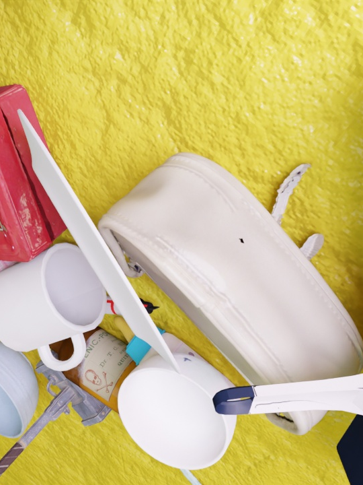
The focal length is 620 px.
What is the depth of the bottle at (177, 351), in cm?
61.6
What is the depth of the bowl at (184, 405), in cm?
55.9
